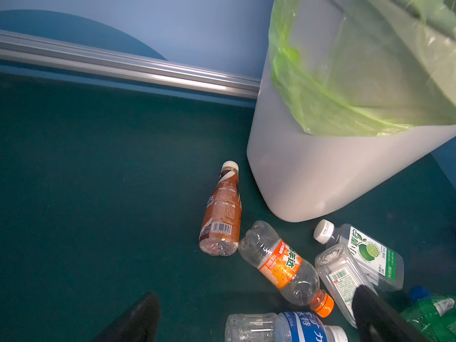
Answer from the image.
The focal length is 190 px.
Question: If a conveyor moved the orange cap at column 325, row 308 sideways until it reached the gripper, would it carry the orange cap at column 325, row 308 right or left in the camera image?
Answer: left

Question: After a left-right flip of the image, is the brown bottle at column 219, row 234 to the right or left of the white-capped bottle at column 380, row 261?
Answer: right

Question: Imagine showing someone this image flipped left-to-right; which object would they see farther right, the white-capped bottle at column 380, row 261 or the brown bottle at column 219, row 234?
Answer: the brown bottle

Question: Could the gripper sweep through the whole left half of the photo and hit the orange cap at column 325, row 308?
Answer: no

